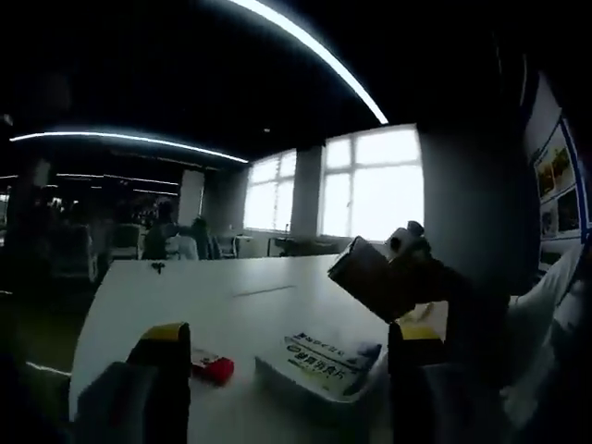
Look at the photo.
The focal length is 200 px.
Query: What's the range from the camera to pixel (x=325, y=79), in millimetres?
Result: 1952 mm
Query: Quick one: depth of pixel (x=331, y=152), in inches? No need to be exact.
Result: 126 in
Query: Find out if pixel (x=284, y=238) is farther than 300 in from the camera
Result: no
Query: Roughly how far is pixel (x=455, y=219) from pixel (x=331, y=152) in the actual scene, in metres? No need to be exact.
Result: 2.32 m
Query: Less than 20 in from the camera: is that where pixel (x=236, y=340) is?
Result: yes
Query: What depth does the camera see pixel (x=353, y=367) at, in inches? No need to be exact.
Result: 7 in
